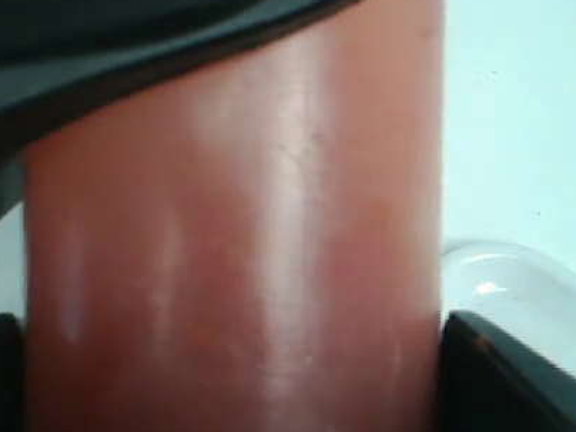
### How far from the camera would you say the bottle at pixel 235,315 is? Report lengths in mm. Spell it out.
Eighty millimetres.

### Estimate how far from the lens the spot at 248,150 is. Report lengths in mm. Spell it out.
Eighty-one millimetres.

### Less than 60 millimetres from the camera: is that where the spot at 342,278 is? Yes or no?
No.

